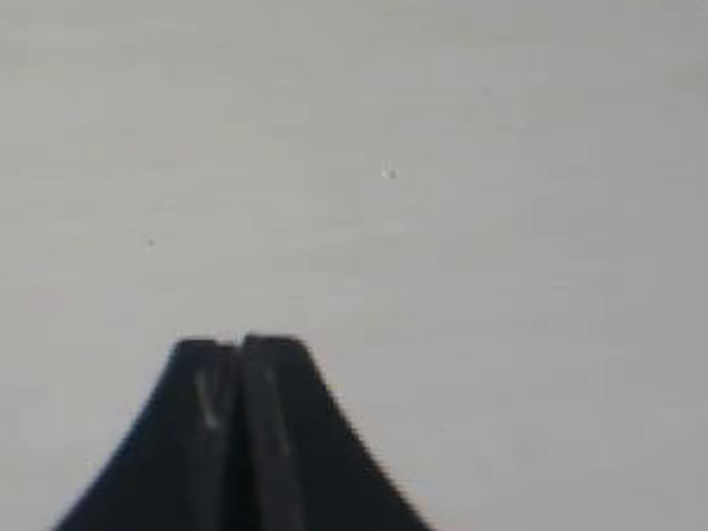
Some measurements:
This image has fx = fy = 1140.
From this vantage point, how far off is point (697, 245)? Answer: approx. 42.0 centimetres
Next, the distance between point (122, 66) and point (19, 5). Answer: approx. 7.1 centimetres
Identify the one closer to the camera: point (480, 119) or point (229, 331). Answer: point (229, 331)
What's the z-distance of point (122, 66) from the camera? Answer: approx. 47.1 centimetres
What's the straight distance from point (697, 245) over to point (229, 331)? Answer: approx. 17.1 centimetres
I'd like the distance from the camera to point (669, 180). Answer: approx. 44.7 centimetres
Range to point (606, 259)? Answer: approx. 40.8 centimetres
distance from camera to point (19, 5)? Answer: approx. 50.2 centimetres
